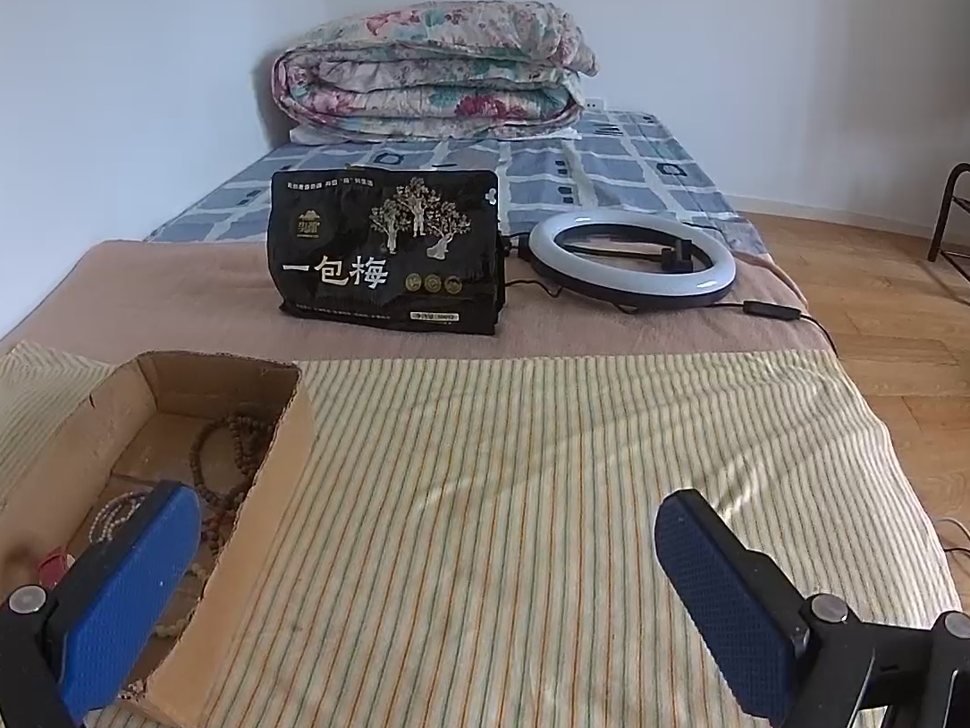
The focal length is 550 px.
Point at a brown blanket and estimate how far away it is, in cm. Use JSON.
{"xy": [128, 299], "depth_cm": 64.0}
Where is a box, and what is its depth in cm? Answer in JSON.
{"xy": [132, 436], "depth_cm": 41.3}
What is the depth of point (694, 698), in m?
0.22
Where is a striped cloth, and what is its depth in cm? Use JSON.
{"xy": [470, 663], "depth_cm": 25.8}
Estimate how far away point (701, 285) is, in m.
0.52
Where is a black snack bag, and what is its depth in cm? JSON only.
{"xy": [371, 247], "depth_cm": 53.4}
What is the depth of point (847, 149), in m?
1.41
